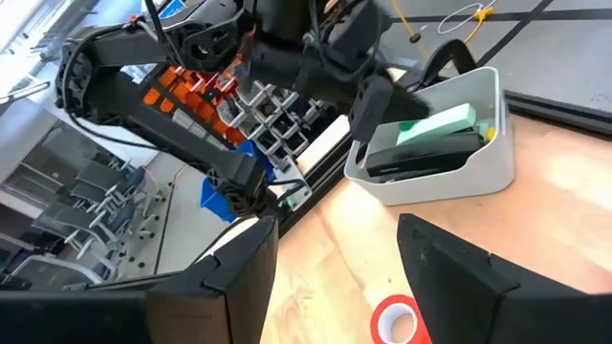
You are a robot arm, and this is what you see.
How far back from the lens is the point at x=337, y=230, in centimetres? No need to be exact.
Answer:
49 centimetres
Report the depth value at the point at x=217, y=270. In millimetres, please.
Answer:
66 millimetres
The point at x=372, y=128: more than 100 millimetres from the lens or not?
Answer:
yep
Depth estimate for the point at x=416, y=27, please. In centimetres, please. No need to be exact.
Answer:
267 centimetres
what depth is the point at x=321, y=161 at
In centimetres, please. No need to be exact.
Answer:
62 centimetres
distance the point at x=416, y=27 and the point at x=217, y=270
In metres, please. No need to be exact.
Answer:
3.07 metres
